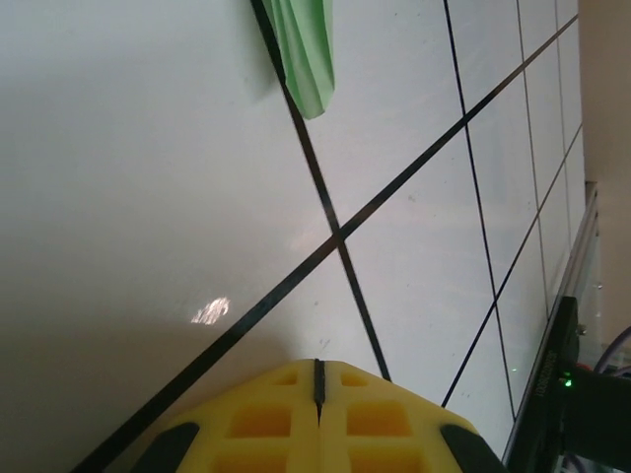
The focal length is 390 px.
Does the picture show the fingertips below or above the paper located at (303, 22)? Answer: below
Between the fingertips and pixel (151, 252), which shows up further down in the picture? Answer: the fingertips
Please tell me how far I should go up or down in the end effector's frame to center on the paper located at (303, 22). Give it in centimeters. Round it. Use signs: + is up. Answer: 8
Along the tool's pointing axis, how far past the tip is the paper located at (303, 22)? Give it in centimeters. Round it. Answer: 2
